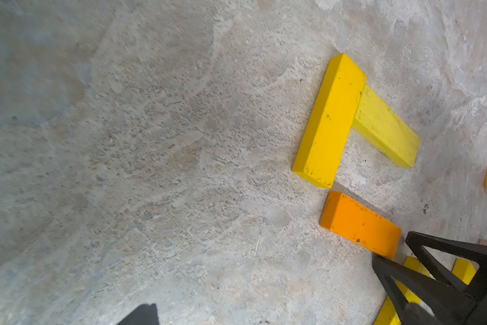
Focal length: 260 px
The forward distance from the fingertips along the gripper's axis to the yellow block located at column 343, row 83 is 13 cm.
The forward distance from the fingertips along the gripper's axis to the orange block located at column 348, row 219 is 9 cm.
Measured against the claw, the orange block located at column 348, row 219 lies right.
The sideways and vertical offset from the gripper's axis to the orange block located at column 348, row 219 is 5 cm to the right and 3 cm down.
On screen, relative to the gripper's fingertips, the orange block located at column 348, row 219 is higher.
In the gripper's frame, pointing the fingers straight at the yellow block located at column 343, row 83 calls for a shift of 5 cm to the right and 6 cm up.
